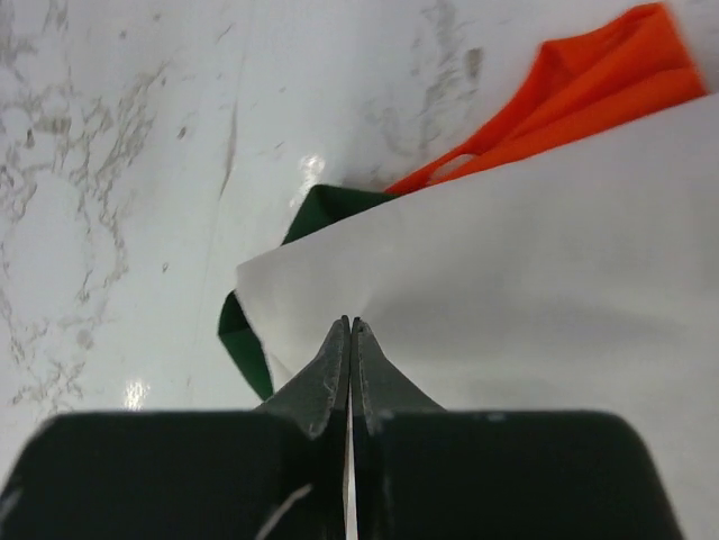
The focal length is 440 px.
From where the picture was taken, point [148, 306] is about 27.0 cm away.
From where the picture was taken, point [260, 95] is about 22.4 cm away.
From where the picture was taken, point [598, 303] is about 16.9 cm away.
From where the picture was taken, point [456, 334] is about 18.1 cm away.
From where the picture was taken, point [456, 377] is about 18.4 cm away.
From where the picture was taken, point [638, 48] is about 16.8 cm away.
